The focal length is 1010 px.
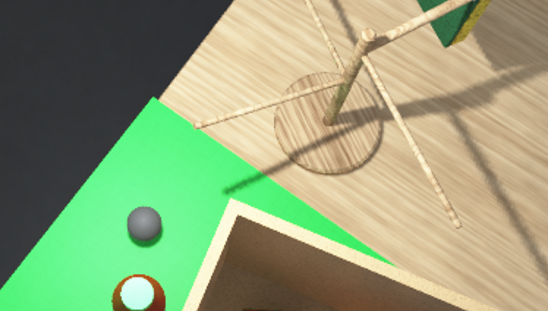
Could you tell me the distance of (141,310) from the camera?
92.7 centimetres

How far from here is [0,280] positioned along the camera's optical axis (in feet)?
5.54

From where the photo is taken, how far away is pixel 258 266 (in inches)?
40.90

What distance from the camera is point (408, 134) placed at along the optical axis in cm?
91.2

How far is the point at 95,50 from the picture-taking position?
1827 mm

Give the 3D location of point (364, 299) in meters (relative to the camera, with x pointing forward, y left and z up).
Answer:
(0.991, -0.087, -0.140)

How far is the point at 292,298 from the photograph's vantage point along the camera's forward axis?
3.546 feet

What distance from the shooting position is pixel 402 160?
3.746 feet

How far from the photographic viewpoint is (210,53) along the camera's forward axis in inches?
45.53

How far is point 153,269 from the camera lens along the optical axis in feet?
3.53
